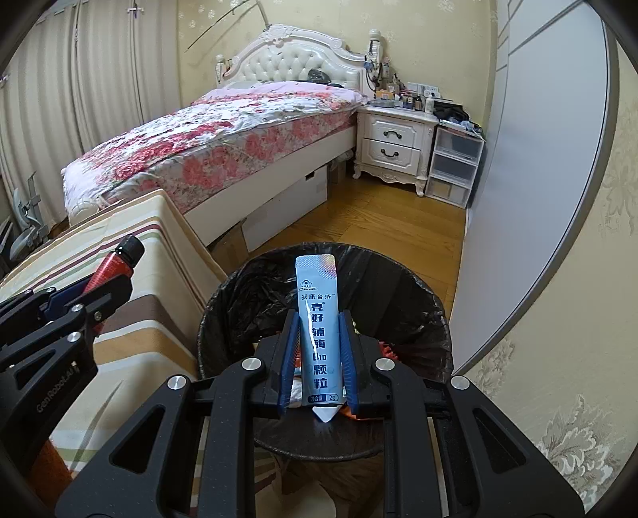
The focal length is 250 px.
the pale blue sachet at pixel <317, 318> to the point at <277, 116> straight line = 1.040 m.
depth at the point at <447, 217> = 1.403 m.
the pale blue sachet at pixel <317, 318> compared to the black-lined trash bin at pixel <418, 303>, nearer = The pale blue sachet.
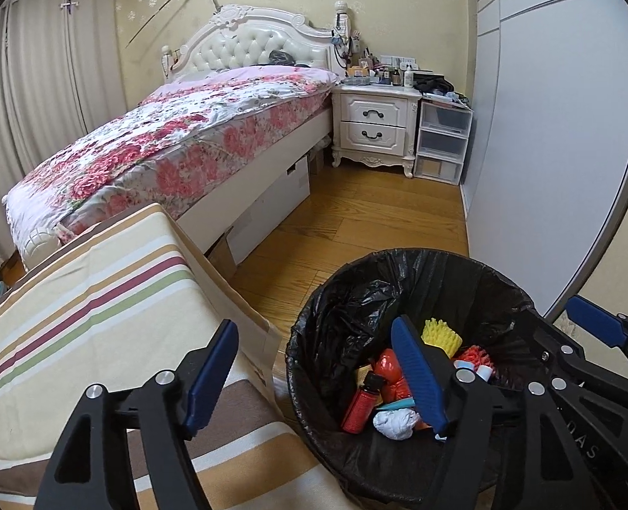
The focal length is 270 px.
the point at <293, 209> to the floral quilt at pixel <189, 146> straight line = 0.782 m.
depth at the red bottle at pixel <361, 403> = 0.236 m.
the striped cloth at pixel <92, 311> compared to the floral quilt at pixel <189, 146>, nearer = The striped cloth.
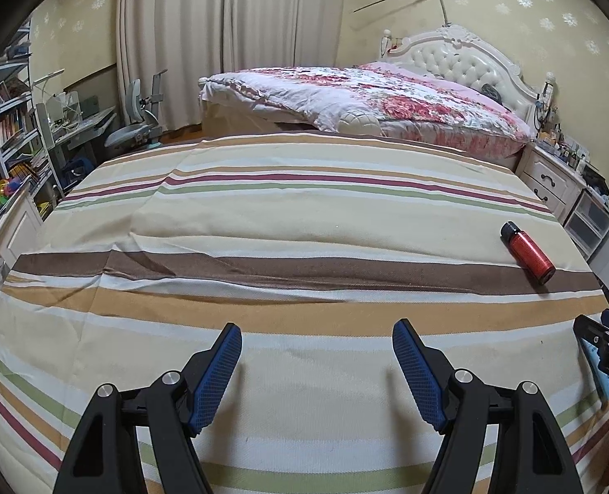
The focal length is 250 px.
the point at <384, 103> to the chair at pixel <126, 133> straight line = 1.921 m.
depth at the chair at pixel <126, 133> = 1.473 m.
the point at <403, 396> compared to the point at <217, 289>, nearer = The point at <403, 396>.
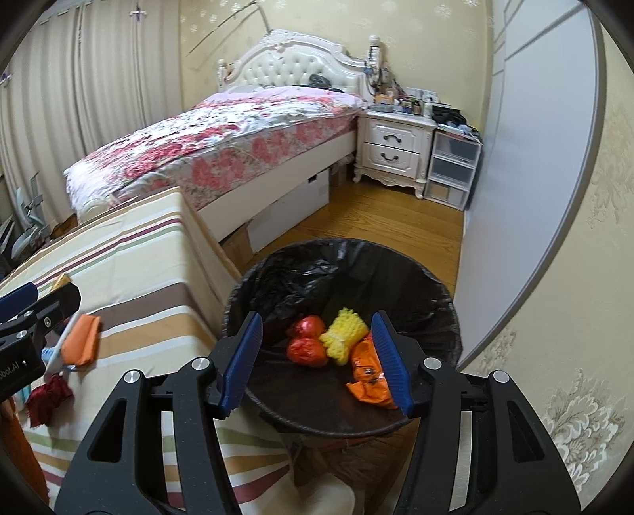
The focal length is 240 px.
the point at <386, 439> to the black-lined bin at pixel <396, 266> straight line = 0.591 m.
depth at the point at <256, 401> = 0.186 m.
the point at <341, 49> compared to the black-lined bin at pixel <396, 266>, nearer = The black-lined bin at pixel <396, 266>.
